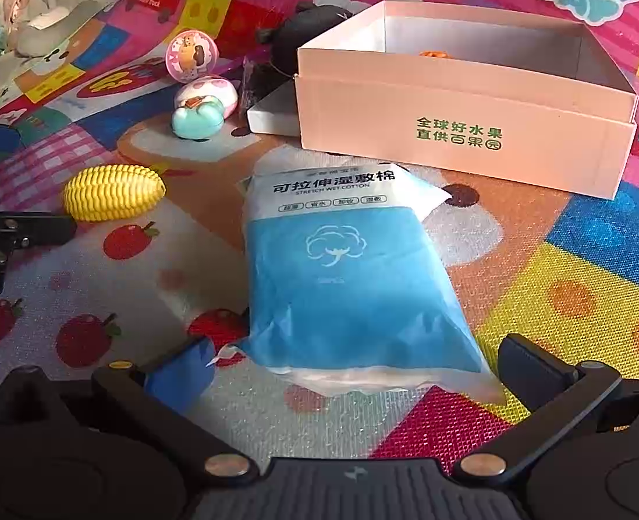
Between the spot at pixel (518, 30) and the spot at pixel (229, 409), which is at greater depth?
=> The spot at pixel (518, 30) is further away.
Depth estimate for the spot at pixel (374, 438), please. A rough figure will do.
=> The spot at pixel (374, 438) sits about 13 cm away.
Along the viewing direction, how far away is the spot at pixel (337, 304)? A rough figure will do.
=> Estimated at 12 cm.
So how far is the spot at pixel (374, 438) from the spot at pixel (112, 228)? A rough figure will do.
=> Close to 18 cm.
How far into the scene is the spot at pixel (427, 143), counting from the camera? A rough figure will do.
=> It's roughly 24 cm from the lens.
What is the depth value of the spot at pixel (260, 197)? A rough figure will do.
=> It's roughly 16 cm from the lens.
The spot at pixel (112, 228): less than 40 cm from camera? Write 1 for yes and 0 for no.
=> 1
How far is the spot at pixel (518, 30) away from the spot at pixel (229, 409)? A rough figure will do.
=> Just about 37 cm.
